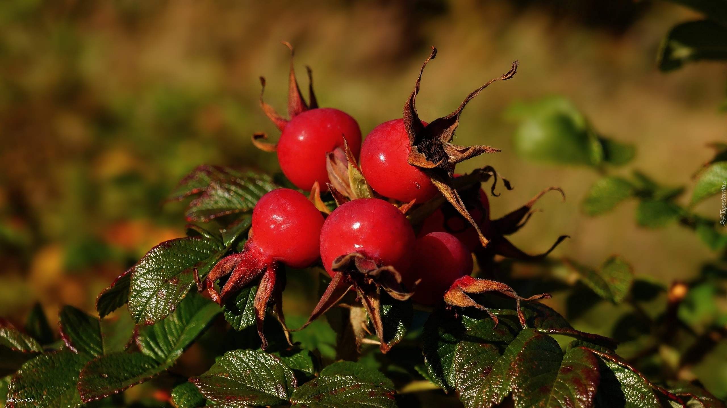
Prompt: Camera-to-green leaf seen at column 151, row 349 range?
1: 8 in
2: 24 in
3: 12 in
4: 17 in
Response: 1

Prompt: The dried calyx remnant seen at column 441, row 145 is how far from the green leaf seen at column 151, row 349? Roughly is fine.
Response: 4 in

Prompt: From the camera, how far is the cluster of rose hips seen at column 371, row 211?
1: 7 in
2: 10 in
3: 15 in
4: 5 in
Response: 1

